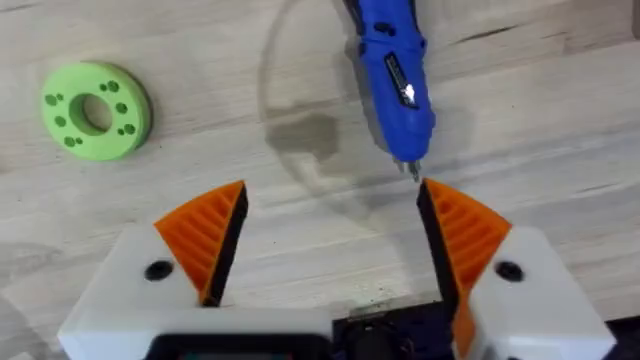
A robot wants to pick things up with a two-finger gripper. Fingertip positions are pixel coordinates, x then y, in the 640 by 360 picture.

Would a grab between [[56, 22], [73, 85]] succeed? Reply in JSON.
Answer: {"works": false, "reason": "finger_hits_object"}

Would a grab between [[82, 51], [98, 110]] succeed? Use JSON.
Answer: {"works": true}

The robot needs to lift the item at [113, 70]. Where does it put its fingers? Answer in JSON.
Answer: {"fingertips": [[74, 51], [100, 107]]}

